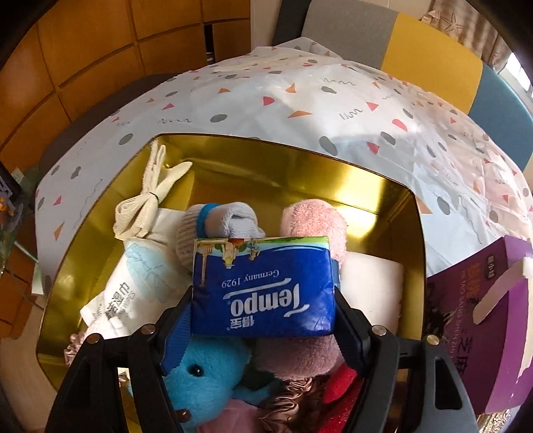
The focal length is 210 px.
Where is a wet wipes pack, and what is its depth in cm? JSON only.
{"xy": [269, 286], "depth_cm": 9.6}
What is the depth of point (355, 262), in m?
0.14
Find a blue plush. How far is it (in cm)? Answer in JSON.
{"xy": [202, 384], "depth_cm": 8.3}
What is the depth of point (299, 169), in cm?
18.9
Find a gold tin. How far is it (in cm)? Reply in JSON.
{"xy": [269, 176], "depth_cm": 21.0}
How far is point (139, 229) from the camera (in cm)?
15.3
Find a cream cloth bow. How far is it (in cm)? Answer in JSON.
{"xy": [158, 179], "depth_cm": 18.6}
